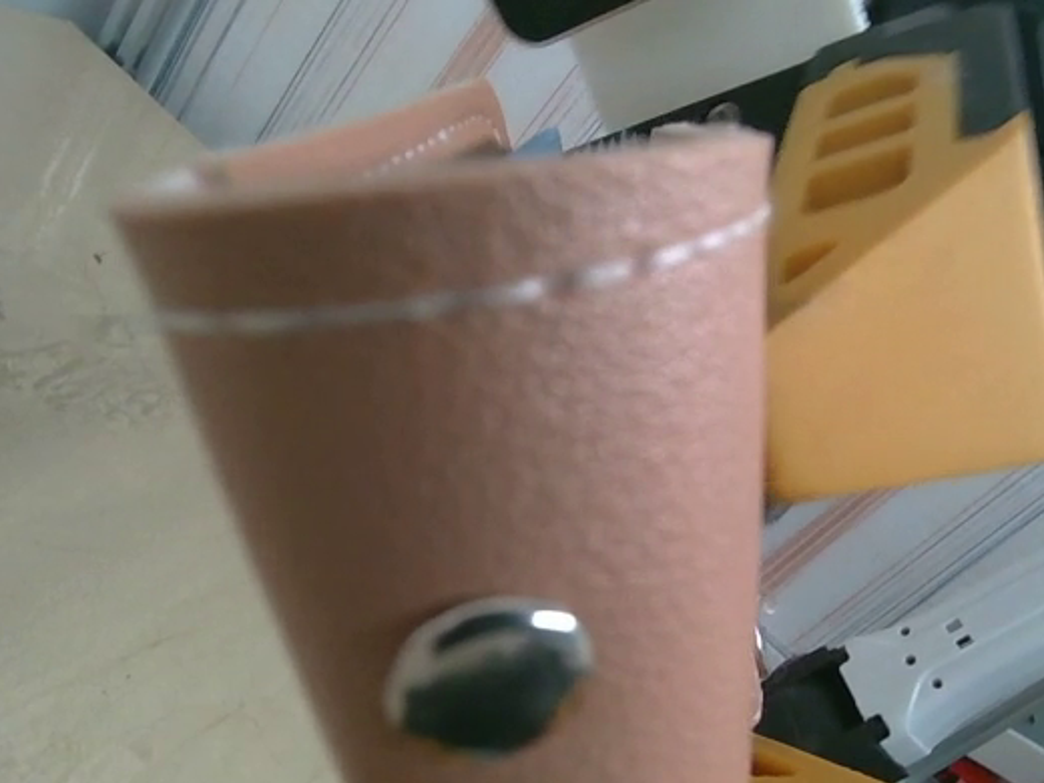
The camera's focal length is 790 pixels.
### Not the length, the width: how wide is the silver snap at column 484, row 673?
1.1 centimeters.

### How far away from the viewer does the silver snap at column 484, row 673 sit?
4.3 centimeters.

